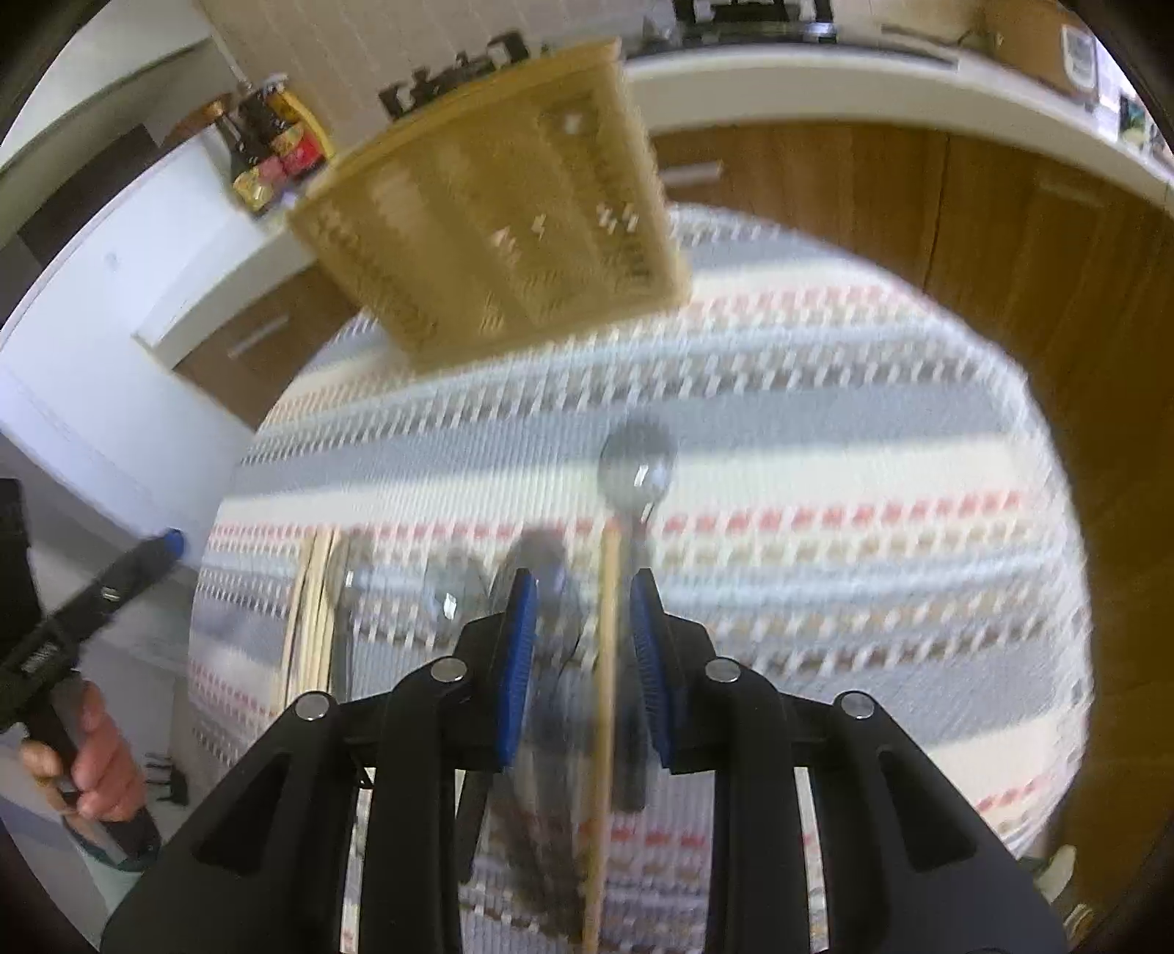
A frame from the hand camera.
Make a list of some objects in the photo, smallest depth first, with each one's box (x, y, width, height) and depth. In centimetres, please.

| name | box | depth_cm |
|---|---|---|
| yellow plastic basket | [291, 42, 398, 329] | 17.6 |
| wooden chopstick | [582, 522, 40, 432] | 17.8 |
| black spoon | [598, 418, 78, 394] | 19.7 |

